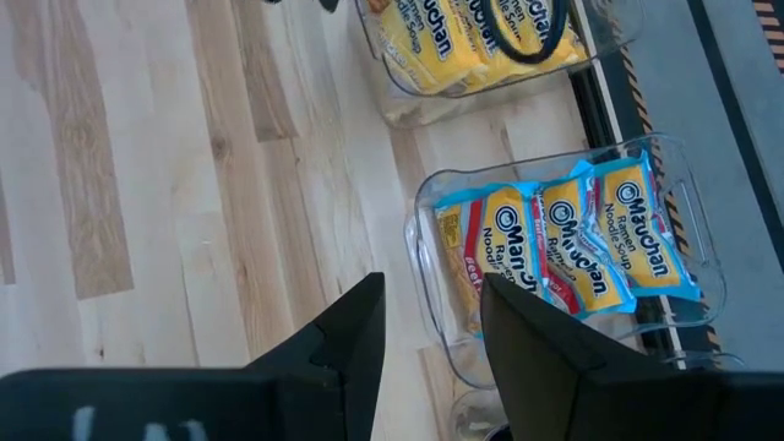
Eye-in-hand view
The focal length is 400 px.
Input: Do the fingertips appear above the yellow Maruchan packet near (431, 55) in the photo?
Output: no
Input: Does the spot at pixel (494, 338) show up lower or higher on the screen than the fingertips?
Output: lower
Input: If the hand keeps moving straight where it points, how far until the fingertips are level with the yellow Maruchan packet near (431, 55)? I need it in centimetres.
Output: 27.5 cm
